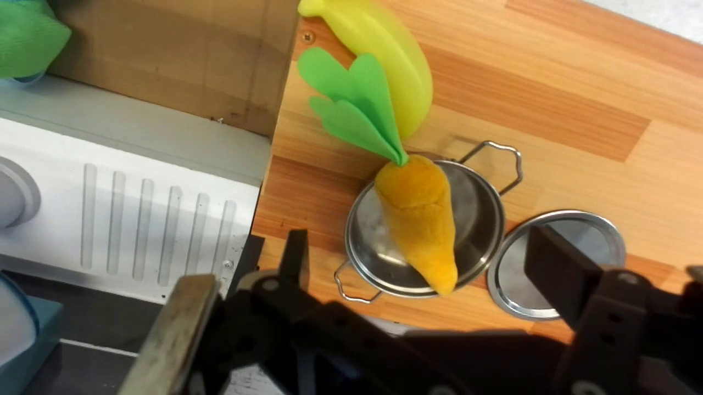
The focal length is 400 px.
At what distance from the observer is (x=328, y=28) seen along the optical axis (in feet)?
0.756

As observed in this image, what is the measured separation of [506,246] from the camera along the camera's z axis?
29.2 cm

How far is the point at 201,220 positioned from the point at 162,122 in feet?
0.308

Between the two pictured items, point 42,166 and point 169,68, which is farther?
point 169,68

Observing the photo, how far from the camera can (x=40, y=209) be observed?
278 mm

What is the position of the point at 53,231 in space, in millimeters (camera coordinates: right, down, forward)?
(-210, 24, 285)

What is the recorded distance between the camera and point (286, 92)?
24.6cm

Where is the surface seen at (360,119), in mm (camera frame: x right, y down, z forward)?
(5, -38, 198)

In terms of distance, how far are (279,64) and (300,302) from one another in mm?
269

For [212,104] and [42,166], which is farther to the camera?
[212,104]

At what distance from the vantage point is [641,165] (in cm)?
27.1

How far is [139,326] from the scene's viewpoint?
0.943 ft

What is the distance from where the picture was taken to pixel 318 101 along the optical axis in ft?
0.690

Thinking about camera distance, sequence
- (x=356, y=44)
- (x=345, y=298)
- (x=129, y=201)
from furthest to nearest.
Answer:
1. (x=345, y=298)
2. (x=129, y=201)
3. (x=356, y=44)

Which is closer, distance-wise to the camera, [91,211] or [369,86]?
[369,86]

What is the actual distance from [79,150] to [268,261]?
0.144 m

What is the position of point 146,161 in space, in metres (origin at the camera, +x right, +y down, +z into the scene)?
(-0.134, -0.024, 0.265)

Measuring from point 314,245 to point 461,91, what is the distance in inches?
5.73

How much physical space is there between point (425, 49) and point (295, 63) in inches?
3.04

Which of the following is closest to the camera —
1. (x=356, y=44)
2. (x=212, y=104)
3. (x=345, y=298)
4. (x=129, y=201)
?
(x=356, y=44)

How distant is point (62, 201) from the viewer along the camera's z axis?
0.905 feet

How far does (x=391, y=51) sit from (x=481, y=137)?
0.088 meters

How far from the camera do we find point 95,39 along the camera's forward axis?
32.1cm
